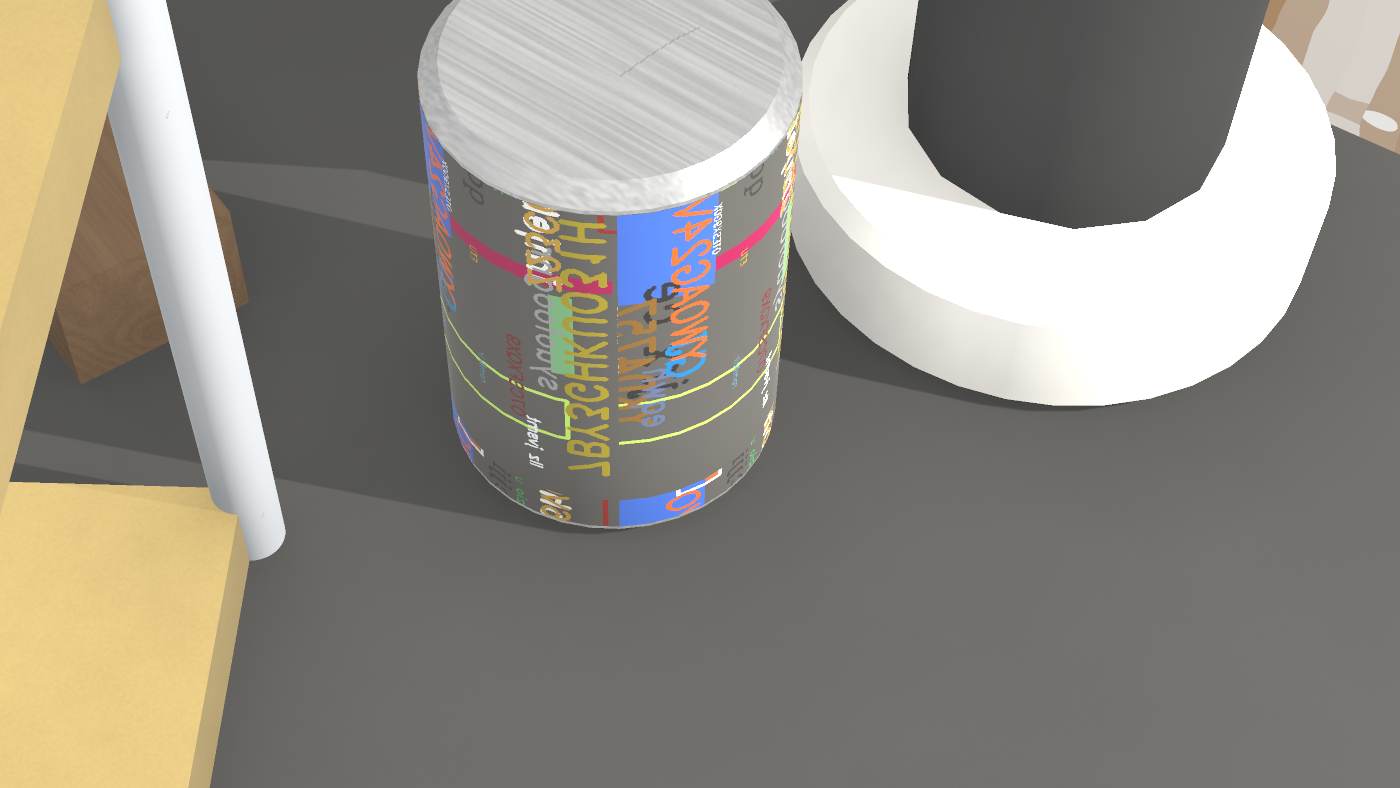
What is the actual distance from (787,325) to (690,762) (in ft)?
0.391

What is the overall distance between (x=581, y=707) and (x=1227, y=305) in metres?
0.169

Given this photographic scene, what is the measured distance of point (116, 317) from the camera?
48.7cm

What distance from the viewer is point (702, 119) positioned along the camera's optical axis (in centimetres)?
39.8

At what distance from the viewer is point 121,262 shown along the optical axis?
0.476 m

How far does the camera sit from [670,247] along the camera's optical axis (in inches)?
15.73

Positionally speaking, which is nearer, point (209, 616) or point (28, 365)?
point (28, 365)

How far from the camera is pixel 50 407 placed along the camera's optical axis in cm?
49.1

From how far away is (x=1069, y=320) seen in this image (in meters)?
0.472

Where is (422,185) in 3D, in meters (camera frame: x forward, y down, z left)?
(0.537, -0.052, 0.070)

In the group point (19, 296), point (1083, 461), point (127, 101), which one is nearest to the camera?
point (19, 296)

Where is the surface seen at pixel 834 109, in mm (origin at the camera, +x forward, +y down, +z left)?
(507, -67, -32)

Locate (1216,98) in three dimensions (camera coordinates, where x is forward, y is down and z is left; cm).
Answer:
(46.8, -6.5, -11.3)

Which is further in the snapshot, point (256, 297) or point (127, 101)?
point (256, 297)

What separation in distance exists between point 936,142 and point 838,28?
1.98 inches

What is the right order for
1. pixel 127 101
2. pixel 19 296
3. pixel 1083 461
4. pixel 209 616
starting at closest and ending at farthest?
1. pixel 19 296
2. pixel 127 101
3. pixel 209 616
4. pixel 1083 461

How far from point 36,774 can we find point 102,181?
0.145 metres

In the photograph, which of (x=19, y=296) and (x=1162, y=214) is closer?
(x=19, y=296)

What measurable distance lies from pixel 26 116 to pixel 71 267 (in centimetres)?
16.4

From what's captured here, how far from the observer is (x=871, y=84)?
1.682 ft

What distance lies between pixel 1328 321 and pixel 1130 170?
78mm

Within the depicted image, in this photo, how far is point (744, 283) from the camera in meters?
0.422

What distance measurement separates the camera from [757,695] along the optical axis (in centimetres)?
44.9
